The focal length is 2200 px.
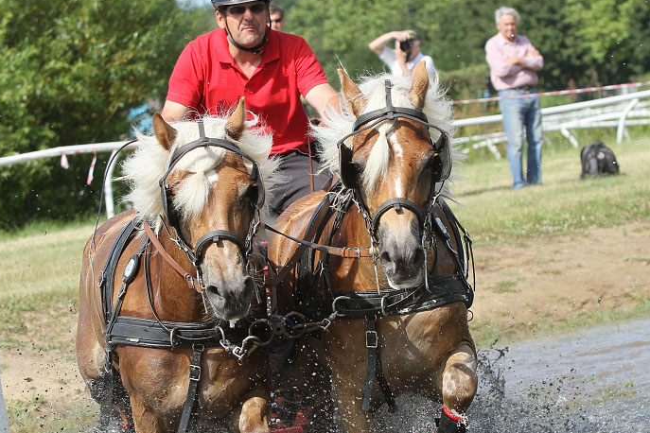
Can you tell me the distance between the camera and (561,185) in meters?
28.2

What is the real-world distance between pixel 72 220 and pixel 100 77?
2640 mm

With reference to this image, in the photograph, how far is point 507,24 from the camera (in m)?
28.1

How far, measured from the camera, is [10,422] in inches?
610

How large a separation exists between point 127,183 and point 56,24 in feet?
88.5

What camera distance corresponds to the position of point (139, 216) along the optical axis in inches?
370

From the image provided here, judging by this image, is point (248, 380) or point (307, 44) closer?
point (248, 380)

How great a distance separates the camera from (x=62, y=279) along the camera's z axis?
21.6 meters

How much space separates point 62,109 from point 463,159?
87.1 ft

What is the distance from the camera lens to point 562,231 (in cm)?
2302

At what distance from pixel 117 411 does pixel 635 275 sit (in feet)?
33.8

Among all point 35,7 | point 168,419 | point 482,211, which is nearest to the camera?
point 168,419

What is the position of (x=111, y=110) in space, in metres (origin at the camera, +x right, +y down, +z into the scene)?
(-3.61, -1.80, 37.26)

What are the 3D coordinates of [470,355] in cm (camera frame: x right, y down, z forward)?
(62, 59, 935)

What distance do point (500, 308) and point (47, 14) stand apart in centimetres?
1871

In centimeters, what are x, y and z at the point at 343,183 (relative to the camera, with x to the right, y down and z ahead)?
(8, -13, 899)

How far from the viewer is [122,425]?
1135cm

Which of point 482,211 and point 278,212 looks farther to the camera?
point 482,211

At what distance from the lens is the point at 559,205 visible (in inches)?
980

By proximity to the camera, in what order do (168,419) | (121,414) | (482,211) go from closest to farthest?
(168,419)
(121,414)
(482,211)

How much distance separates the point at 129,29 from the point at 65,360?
72.8 ft

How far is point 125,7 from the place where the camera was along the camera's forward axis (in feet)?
127

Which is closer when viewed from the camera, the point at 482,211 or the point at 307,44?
the point at 307,44
